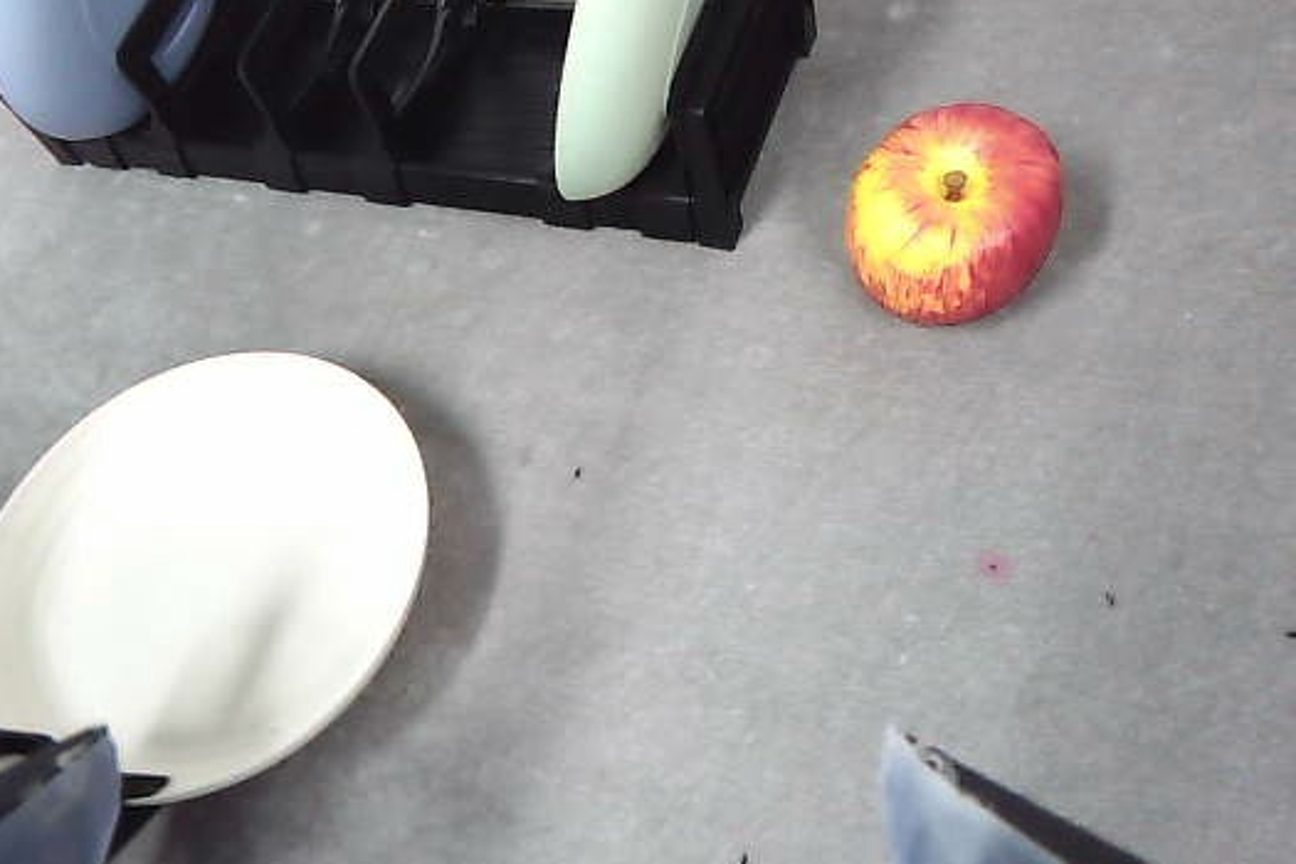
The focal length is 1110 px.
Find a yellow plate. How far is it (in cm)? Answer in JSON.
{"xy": [196, 559], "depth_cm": 48.7}
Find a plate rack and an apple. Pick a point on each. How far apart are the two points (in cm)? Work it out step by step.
Plate rack: pixel (480, 141), depth ≈ 52.7 cm
Apple: pixel (959, 213), depth ≈ 37.3 cm
Gap in the image plane ≈ 18.4 cm
Depth gap = 52.7 − 37.3 = 15.4 cm
Total distance = √(gap in the image plane² + depth gap²) = √(18.4² + 15.4²) = 24.0 cm
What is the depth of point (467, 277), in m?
0.509
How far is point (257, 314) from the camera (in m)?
0.540
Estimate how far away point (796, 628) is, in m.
0.396
